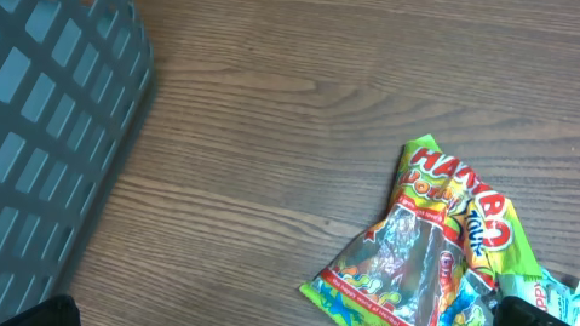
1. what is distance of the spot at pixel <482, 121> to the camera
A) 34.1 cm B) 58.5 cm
A)
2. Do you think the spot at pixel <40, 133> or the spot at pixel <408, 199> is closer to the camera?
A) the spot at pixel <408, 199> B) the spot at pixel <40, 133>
B)
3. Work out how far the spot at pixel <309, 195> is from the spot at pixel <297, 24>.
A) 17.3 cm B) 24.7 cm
A)
